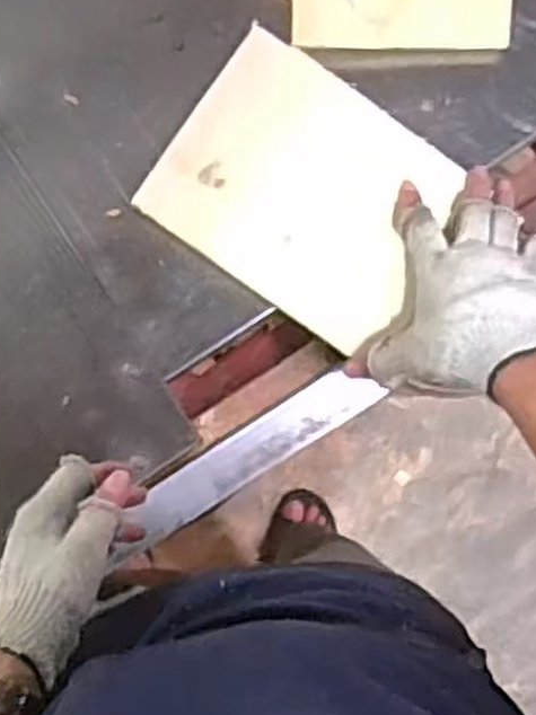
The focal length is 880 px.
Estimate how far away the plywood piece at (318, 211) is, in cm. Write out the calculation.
Edges: (173, 137), (403, 298)
Actual size ≈ 20.9 cm
Apparent size = √((403 - 173)² + (298 - 137)²) = 281 px
Depth = focal length × actual size / apparent size = 880 × 20.9 / 281 = 65.5 cm
